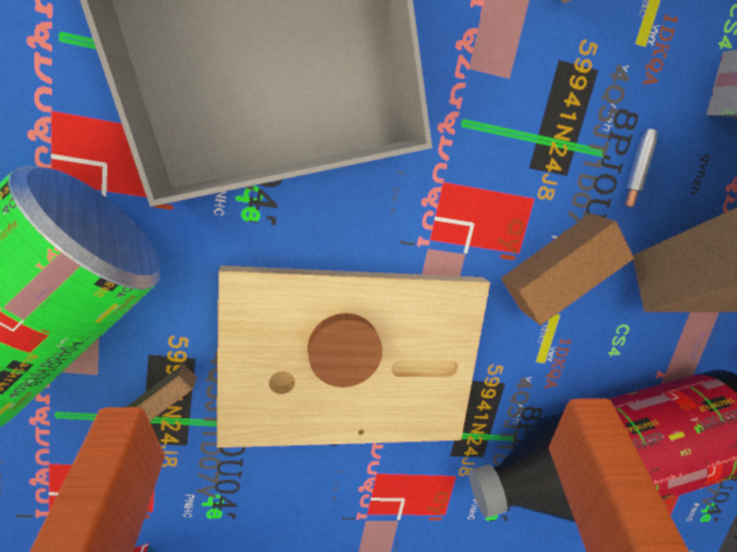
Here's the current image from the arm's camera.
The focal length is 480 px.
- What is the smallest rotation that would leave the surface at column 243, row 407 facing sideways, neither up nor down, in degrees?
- 90°
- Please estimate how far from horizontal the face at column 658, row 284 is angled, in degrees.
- 90°
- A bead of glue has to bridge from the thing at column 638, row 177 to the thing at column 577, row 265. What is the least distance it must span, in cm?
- 2 centimetres
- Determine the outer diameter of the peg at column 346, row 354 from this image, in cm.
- 4 centimetres
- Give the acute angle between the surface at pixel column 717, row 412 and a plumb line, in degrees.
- 34°
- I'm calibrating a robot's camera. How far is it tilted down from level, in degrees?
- 69°
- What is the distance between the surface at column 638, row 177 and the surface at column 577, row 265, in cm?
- 7 centimetres
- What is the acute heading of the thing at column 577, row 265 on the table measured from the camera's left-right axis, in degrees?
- 35°
